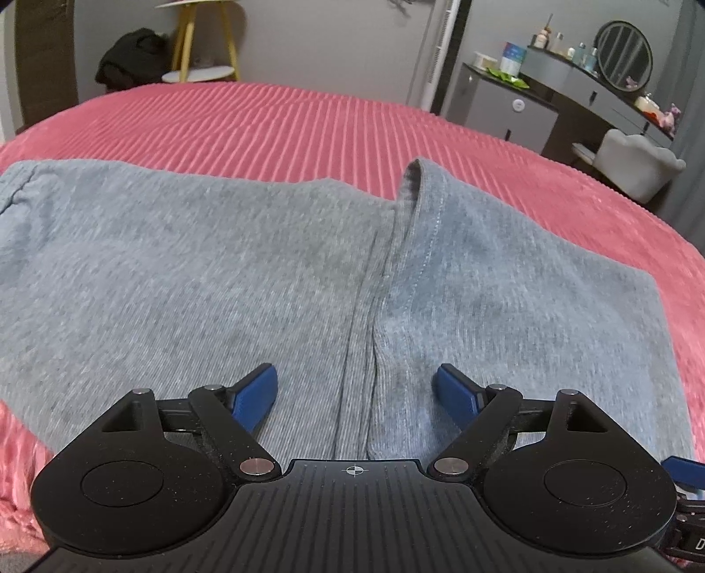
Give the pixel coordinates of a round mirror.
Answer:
(624, 53)

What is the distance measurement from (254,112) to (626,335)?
47.4 centimetres

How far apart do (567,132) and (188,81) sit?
1.787 m

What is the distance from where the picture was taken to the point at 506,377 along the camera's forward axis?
0.506 ft

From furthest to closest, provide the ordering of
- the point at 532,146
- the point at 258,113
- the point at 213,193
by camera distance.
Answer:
the point at 532,146 > the point at 258,113 > the point at 213,193

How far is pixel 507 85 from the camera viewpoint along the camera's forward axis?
3.364 feet

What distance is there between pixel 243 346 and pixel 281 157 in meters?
0.225

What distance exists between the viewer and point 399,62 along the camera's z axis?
1356 millimetres

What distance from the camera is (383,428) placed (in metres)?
0.129

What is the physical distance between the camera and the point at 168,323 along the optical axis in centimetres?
15.0

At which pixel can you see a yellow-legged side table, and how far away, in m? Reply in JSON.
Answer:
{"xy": [207, 44], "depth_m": 1.250}

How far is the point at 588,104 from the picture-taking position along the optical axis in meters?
0.965

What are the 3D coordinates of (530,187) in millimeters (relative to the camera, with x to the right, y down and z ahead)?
(223, -139, 367)

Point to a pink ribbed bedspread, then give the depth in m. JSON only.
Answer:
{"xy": [287, 119], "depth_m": 0.361}

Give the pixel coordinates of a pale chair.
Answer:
(635, 163)

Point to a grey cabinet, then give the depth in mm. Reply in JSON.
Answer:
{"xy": [507, 110], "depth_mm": 1090}

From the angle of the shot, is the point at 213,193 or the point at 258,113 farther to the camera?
the point at 258,113

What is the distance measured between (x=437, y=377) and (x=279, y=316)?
0.273ft

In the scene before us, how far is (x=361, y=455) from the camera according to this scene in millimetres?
123

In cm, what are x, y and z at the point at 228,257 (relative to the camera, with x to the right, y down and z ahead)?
(-7.6, -2.3, 18.4)

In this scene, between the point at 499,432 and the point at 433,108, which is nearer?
the point at 499,432

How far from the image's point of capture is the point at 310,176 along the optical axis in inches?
11.28
